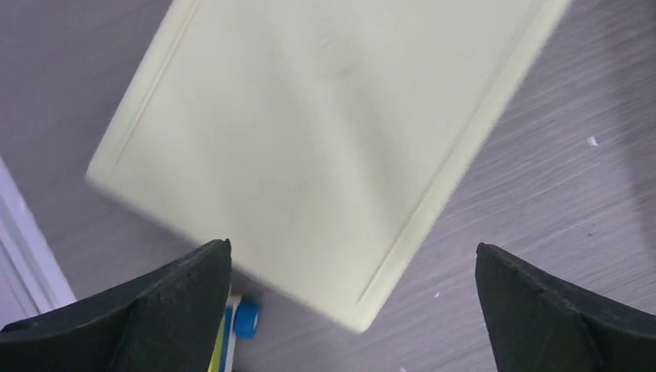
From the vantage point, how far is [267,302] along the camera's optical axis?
33.6 cm

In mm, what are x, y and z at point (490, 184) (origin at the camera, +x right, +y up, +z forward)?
(125, 1, 314)

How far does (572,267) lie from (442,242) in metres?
0.106

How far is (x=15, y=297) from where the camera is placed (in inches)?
14.68

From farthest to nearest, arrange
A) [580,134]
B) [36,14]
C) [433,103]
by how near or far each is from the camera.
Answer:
[36,14]
[580,134]
[433,103]

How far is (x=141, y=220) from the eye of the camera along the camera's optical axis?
339 millimetres

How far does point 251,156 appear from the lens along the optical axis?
244 mm

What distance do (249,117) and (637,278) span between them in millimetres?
318

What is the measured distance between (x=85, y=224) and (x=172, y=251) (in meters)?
0.072

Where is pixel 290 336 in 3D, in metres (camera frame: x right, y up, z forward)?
(-0.030, -0.122, 0.337)

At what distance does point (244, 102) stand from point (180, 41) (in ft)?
0.159

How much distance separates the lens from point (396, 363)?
33.2cm

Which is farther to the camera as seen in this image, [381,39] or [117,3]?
[117,3]

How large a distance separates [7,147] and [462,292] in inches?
14.71

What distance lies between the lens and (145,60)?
0.244m

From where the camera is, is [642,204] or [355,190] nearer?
[355,190]

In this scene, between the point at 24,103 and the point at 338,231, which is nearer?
the point at 338,231

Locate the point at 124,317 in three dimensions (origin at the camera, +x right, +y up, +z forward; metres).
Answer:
(-0.040, -0.026, 0.084)

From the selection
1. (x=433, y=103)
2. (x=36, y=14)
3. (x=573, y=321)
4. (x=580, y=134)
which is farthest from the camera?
(x=36, y=14)

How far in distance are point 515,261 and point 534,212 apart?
0.222 metres

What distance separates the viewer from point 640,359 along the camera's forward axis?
0.058 metres

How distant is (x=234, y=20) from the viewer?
23.8 cm

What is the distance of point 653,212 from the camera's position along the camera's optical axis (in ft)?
1.000
